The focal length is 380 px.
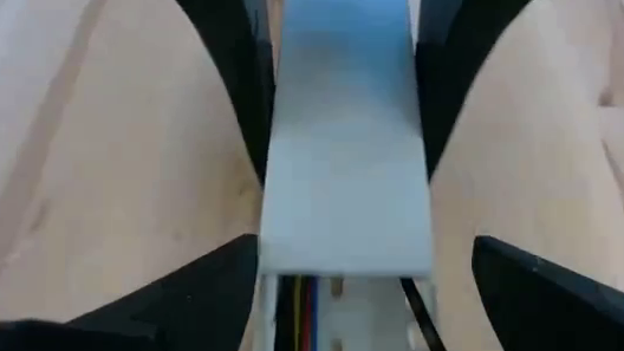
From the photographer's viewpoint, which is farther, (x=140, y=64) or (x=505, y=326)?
(x=140, y=64)

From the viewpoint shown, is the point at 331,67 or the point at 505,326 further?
the point at 331,67

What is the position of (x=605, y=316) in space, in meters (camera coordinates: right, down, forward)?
(0.048, 0.023, 0.058)

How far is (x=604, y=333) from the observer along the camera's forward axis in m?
0.058

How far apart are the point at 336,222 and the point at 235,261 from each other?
0.111ft

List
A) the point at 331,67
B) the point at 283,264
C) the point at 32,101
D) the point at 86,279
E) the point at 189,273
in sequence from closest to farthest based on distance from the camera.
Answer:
the point at 189,273 < the point at 283,264 < the point at 331,67 < the point at 86,279 < the point at 32,101

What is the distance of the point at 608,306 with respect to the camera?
0.061m

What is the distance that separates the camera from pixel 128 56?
0.209m

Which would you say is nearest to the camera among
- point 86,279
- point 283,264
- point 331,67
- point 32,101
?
point 283,264

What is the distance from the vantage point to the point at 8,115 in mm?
193

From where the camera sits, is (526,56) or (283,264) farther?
(526,56)

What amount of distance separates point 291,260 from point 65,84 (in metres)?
0.168

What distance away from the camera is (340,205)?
112mm

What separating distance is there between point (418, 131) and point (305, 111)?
1.48 inches

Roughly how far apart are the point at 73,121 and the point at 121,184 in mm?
45

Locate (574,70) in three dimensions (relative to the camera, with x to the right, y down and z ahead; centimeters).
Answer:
(14.1, -5.7, 19.8)

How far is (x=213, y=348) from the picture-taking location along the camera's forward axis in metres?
0.076

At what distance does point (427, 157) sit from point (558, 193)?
0.084 m

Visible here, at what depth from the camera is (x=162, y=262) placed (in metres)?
0.158

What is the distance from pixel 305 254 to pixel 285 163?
3.0 centimetres

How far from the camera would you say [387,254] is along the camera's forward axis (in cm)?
10.4

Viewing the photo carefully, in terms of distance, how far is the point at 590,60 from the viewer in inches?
7.91

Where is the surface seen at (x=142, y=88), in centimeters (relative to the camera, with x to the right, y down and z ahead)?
(-8.5, -4.4, 19.9)
